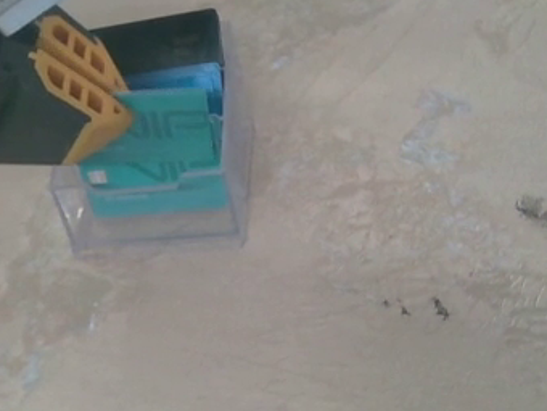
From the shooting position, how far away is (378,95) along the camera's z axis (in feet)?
1.336

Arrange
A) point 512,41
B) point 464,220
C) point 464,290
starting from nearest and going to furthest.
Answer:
point 464,290 < point 464,220 < point 512,41

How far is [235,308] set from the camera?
0.334m

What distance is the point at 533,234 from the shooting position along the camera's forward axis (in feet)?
1.088

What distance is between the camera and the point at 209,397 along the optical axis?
30.6cm

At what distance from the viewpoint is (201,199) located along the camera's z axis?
1.136 ft

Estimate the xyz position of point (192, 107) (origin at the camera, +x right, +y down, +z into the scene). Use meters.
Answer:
(-0.042, -0.050, 0.326)

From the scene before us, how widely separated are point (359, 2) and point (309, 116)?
4.36 inches

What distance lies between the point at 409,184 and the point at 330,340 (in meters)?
0.102

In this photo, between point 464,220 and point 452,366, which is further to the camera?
point 464,220

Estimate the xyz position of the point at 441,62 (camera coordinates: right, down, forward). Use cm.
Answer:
(10.2, -8.8, 41.5)

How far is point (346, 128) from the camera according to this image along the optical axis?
396 millimetres

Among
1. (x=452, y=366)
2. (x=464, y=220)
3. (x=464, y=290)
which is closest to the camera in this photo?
(x=452, y=366)

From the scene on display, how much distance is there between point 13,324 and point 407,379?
220 millimetres

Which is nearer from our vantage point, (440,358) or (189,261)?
(440,358)

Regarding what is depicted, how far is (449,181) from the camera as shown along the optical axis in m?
0.360

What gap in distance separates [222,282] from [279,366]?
0.058 metres

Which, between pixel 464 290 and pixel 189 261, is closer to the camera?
pixel 464 290

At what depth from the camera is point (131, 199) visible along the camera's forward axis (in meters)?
0.357

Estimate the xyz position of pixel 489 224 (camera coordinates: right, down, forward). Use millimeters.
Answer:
(108, 10, 339)

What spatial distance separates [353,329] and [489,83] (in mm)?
177

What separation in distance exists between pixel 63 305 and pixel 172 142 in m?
0.115

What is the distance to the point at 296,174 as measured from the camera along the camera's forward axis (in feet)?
1.251
